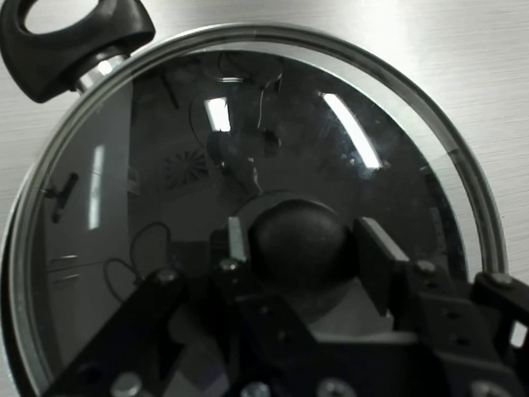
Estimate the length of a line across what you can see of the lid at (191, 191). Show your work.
Physical size ≈ 23.2 cm
Edges: (13, 238), (451, 124)
Size in the image = sqrt((451 - 13)^2 + (238 - 124)^2) = 453 px
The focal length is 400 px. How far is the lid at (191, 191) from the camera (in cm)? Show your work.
Depth = focal length * physical size / size in the image = 400 * 23.2 / 453 = 20.5 cm
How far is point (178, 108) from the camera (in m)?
0.22
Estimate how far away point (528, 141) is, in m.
0.38
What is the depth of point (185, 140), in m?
0.22
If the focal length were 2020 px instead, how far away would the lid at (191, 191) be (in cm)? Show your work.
Depth = focal length * physical size / size in the image = 2020 * 23.2 / 453 = 103.5 cm
